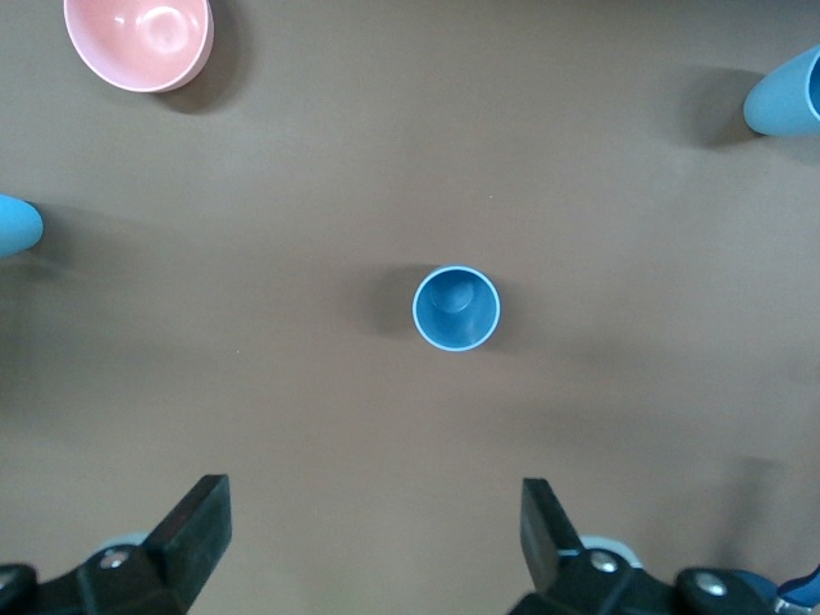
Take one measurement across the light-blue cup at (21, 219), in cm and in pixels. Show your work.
Actual size ≈ 5.4 cm
Endpoints: (21, 200), (21, 250)
Apparent size = 250 − 200 = 50 px
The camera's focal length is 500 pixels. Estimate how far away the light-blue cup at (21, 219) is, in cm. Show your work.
Depth = focal length × actual size / apparent size = 500 × 5.4 / 50 = 54.0 cm
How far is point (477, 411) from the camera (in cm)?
58.2
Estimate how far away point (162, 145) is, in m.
0.532
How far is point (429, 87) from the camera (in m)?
0.511
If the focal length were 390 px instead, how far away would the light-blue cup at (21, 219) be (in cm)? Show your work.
Depth = focal length × actual size / apparent size = 390 × 5.4 / 50 = 42.1 cm
